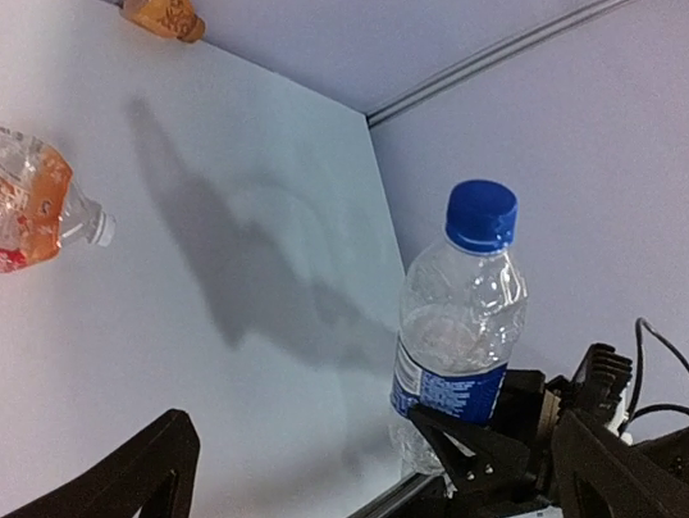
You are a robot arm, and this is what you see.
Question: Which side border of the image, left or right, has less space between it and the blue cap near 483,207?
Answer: right

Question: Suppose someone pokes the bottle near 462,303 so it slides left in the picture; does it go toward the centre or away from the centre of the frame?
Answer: toward the centre

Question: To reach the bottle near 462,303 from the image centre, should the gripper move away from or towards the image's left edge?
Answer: away from

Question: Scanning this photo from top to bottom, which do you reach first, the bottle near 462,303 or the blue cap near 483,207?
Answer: the blue cap

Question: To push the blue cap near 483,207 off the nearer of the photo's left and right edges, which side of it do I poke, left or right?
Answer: left

